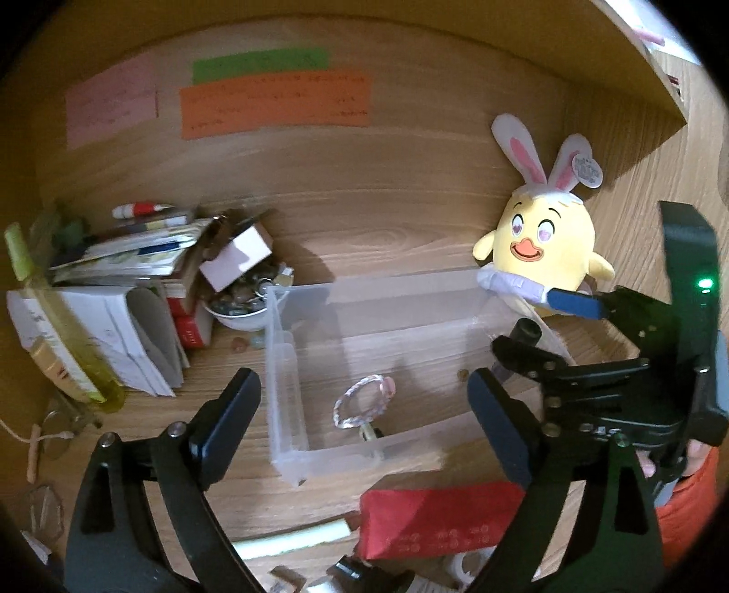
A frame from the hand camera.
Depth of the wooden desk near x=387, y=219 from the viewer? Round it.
I'd estimate 36 cm.
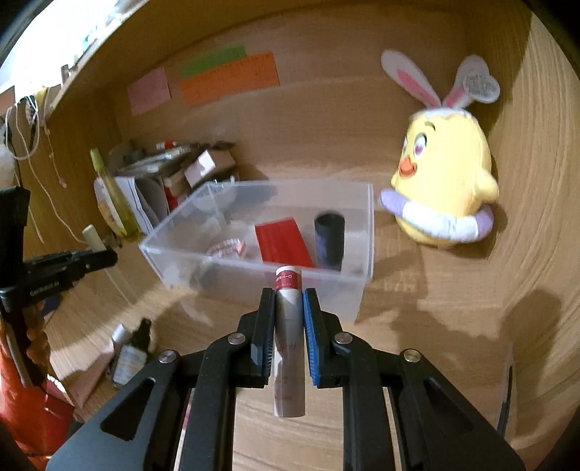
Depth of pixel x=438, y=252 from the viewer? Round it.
I'd estimate 25 cm.
